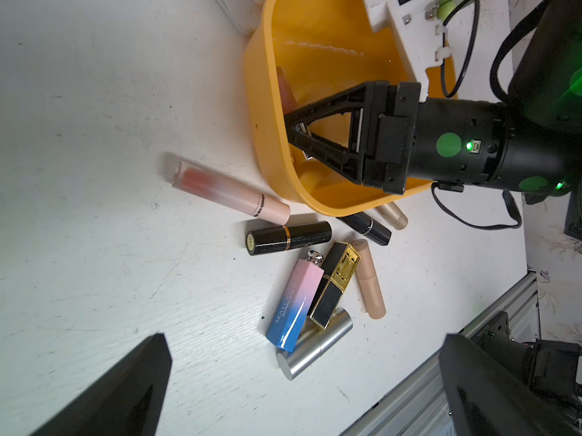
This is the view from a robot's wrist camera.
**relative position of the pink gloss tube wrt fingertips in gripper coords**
The move is 2.9 inches left, 0.2 inches up and 4.5 inches forward.

